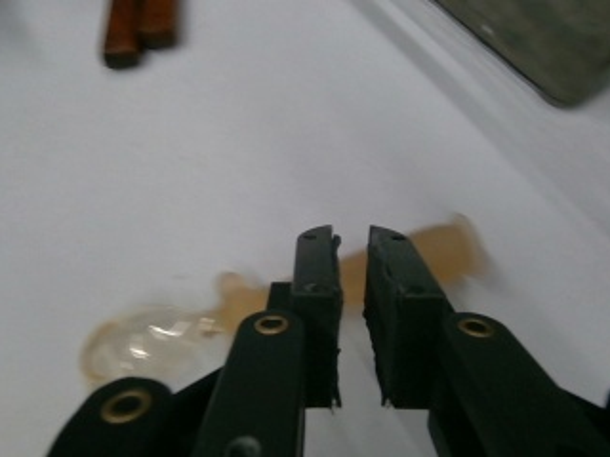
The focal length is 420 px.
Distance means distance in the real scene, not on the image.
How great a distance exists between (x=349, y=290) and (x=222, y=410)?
2.70 inches

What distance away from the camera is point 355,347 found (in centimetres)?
12.0

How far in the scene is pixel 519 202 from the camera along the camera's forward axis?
14.3cm

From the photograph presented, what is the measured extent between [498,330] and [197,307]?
0.09 metres

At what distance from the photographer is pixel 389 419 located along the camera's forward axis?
11.8cm

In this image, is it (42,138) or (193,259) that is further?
(42,138)

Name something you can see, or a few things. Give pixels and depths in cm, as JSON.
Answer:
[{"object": "table", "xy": [48, 191], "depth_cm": 16.0}, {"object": "spoon", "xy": [220, 315], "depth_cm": 12.1}]

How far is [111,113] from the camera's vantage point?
0.572ft

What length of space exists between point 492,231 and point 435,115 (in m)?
0.05

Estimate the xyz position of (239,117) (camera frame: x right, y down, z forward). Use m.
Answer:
(-0.027, -0.045, 0.168)

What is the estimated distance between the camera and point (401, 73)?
6.71 inches

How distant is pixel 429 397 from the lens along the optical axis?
7.0cm

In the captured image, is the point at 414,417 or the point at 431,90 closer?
the point at 414,417

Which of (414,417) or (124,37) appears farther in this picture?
(124,37)

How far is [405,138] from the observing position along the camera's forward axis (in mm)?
157

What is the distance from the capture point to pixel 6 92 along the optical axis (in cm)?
18.4

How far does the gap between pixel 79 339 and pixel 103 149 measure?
0.07m

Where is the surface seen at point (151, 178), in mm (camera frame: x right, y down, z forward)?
(-59, -19, 159)
